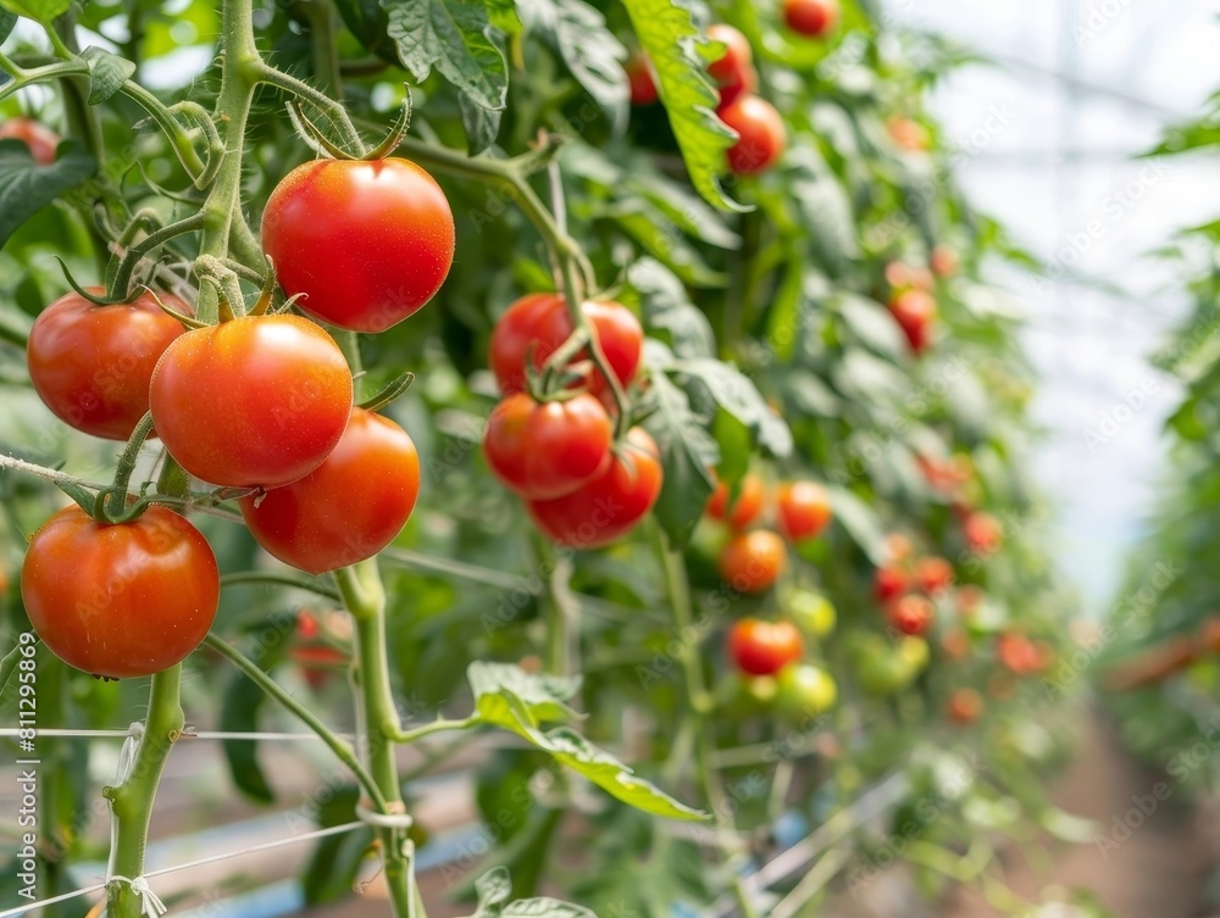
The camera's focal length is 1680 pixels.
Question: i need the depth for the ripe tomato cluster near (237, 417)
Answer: 536 mm.

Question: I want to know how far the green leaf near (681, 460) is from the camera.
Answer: 841 mm.

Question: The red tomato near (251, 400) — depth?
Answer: 534 mm.

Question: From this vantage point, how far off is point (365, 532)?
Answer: 602 mm.

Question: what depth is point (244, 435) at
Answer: 538 mm.

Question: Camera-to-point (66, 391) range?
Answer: 605 mm.

